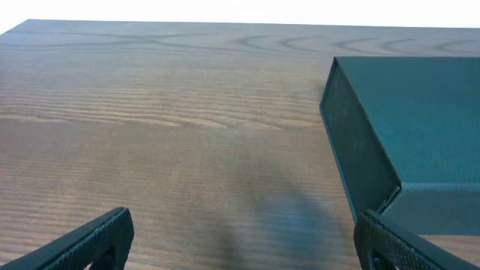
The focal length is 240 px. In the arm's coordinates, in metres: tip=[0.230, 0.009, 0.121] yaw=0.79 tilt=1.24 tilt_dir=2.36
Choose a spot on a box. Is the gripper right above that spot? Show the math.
Box: at (400, 103)
Going straight down, the gripper lands: below the picture
Offset right in the picture ≈ 0.148 m
Offset up in the picture ≈ 0.136 m
Picture right, in the arm's axes = (cos(yaw), sin(yaw)) = (cos(0.79), sin(0.79)) = (0.704, 0.710)
Picture up, in the arm's axes = (-sin(yaw), cos(yaw)) = (-0.710, 0.704)
Move = offset right * picture right + offset up * picture up = 0.148 * (0.704, 0.710) + 0.136 * (-0.710, 0.704) = (0.008, 0.201) m
New position = tip + move = (0.230, 0.009) + (0.008, 0.201) = (0.238, 0.210) m
Distance to move = sqrt(0.008^2 + 0.201^2) = 0.201 m
Lined up (within 0.02 m)? 0.201 >= 0.02, so no
